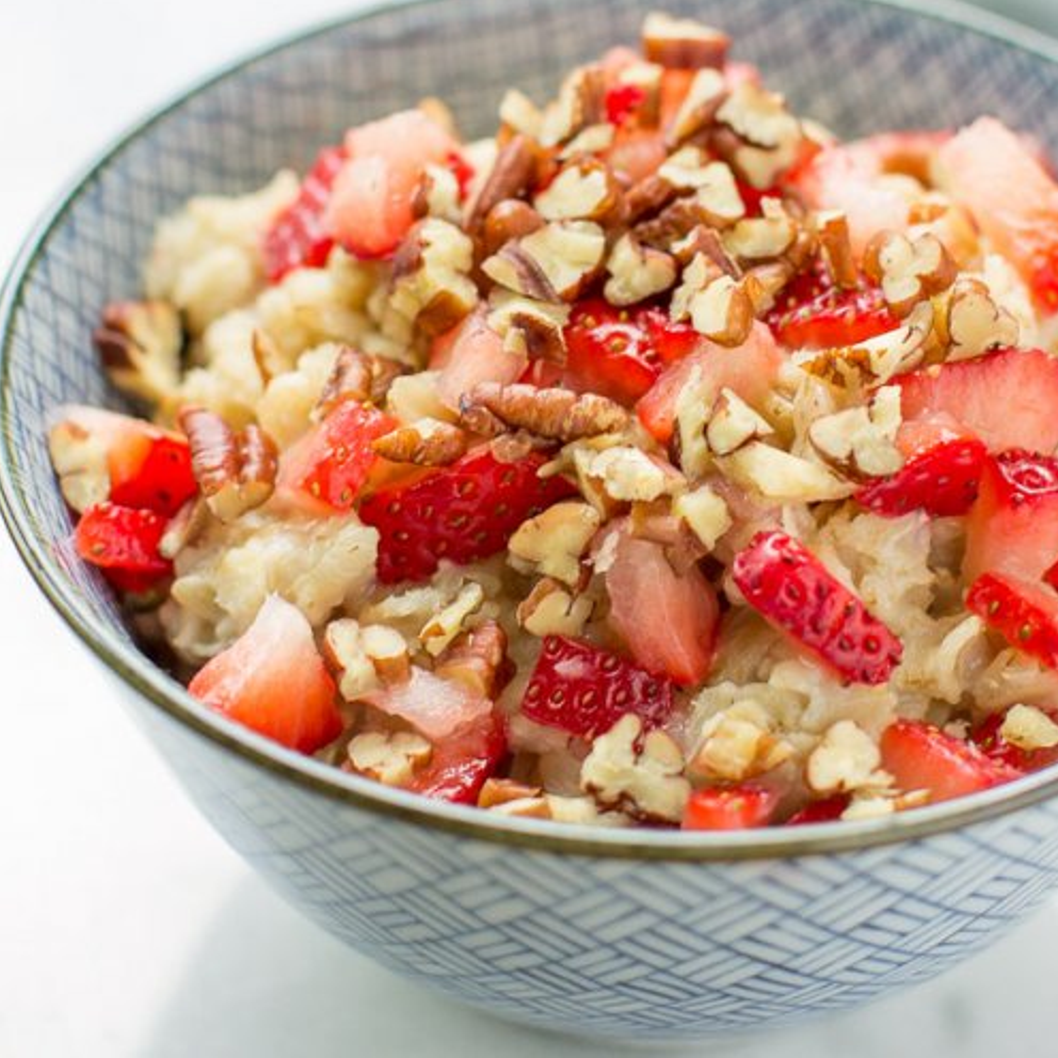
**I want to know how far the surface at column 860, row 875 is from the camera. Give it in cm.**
28.5

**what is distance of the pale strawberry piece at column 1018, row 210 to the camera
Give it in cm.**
36.4

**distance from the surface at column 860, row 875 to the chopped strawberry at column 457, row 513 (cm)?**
7.0

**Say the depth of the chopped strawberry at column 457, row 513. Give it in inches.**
12.9

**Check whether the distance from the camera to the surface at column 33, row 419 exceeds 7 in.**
Yes

